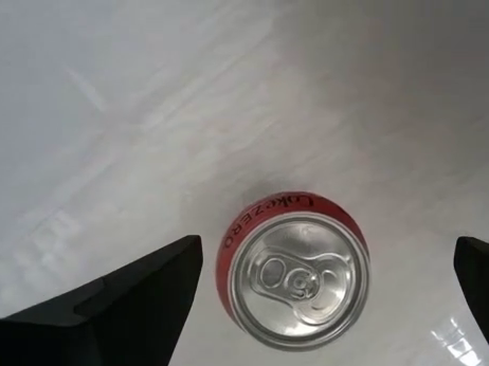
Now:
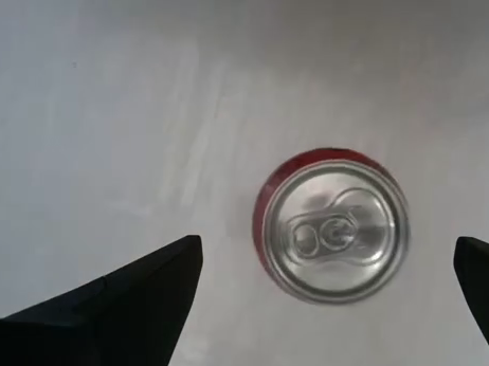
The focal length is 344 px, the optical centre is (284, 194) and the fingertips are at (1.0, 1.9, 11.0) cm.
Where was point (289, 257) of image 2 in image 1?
[249, 280]
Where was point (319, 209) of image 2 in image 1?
[299, 256]
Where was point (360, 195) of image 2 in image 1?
[340, 264]
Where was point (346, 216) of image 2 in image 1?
[318, 275]
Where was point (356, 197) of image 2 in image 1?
[335, 264]
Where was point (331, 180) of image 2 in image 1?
[325, 237]
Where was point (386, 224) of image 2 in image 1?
[343, 299]
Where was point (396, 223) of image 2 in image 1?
[352, 302]
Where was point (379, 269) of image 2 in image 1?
[315, 332]
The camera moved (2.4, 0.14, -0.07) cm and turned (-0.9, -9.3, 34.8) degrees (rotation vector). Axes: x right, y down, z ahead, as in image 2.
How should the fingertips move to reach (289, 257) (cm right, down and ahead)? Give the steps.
In image 1: (249, 280)
Lens distortion: small
Corrected for the turn = (249, 280) rotated by (0.9, 9.3, -34.8) degrees = (356, 263)
Disparity in x = 356 − 289 = 67 px
Pixels from centre = 356 − 284 = 72 px
Depth = (focal length × move right − pixels from centre × move ahead) ÷ disparity = (344 × 2.4 − 72 × (-0.07)) ÷ 67 = (825.6 − (-5.04)) ÷ 67 = 830.64 ÷ 67 = 12.4 cm
Right of the camera = (x − centre x) × depth ÷ focal length = (289 − 284) × 12.4 ÷ 344 = 0.2 cm
Down from the camera = (y − centre y) × depth ÷ focal length = (257 − 194) × 12.4 ÷ 344 = 2.3 cm
Offset = (right, down, depth) − fingertips = (0.2, 2.3, 12.4) − (1.0, 1.9, 11.0) = (-0.8, 0.4, 1.4) cm
Between the fingers? maybe
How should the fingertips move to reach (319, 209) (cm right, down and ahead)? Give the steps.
In image 1: (299, 256)
Lens distortion: small
Corrected for the turn = (299, 256) rotated by (0.9, 9.3, -34.8) degrees = (385, 216)
Disparity in x = 385 − 319 = 66 px
Pixels from centre = 385 − 284 = 101 px
Depth = (focal length × move right − pixels from centre × move ahead) ÷ disparity = (344 × 2.4 − 101 × (-0.07)) ÷ 66 = (825.6 − (-7.07)) ÷ 66 = 832.67 ÷ 66 = 12.6 cm
Right of the camera = (x − centre x) × depth ÷ focal length = (319 − 284) × 12.6 ÷ 344 = 1.3 cm
Down from the camera = (y − centre y) × depth ÷ focal length = (209 − 194) × 12.6 ÷ 344 = 0.5 cm
Offset = (right, down, depth) − fingertips = (1.3, 0.5, 12.6) − (1.0, 1.9, 11.0) = (0.3, -1.4, 1.6) cm
Between the fingers? no
